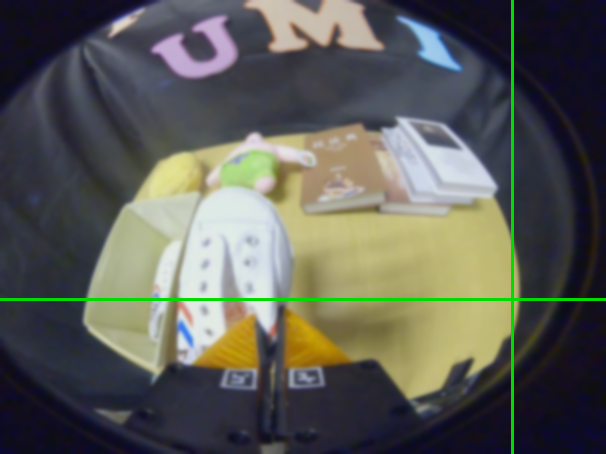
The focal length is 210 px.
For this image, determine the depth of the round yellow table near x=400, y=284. 338 millimetres
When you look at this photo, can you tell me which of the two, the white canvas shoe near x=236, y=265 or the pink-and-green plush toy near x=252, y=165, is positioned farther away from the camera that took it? The pink-and-green plush toy
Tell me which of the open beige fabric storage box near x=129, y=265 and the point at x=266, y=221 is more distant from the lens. The open beige fabric storage box near x=129, y=265
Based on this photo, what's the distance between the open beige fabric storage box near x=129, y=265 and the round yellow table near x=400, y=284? 525 millimetres
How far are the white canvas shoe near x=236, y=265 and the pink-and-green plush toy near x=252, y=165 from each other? 332 millimetres
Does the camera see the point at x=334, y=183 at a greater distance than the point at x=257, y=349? Yes
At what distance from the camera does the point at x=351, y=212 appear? 428 millimetres
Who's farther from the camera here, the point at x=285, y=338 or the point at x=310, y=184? The point at x=310, y=184
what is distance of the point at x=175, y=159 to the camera 482 millimetres
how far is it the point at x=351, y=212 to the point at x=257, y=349 378 millimetres
